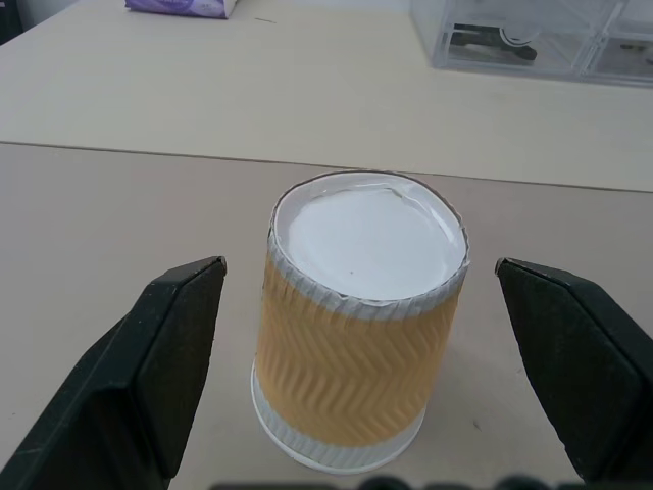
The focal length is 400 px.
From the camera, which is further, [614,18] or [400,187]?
[614,18]

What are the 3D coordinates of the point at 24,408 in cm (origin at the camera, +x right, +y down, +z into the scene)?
(-11.9, 6.3, 15.5)

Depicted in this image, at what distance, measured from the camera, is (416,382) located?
0.124 metres

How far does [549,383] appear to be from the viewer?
80 millimetres

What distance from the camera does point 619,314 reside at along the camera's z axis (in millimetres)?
69

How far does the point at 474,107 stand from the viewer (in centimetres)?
38.1

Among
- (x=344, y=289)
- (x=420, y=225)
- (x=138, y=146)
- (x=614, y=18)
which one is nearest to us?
(x=344, y=289)

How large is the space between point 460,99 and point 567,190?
15.1cm

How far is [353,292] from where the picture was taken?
9.9 cm

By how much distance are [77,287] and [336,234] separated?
6.12 inches

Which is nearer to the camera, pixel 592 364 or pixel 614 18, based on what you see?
pixel 592 364

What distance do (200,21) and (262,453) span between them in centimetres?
53.4

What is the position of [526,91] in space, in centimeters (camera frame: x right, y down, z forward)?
(20.4, -16.2, 42.1)

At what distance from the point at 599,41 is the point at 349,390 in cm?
48.5

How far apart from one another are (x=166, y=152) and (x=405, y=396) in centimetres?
24.8

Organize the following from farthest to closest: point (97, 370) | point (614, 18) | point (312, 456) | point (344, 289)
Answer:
point (614, 18)
point (312, 456)
point (344, 289)
point (97, 370)

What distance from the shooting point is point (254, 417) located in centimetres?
15.8

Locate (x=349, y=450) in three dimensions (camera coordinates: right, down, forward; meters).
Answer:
(0.006, 0.072, 0.142)

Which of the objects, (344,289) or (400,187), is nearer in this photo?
(344,289)

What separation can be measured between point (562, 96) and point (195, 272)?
0.454m

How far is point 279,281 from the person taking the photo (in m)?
0.109

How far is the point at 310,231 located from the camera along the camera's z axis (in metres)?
0.114

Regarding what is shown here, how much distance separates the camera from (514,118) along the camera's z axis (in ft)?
1.214
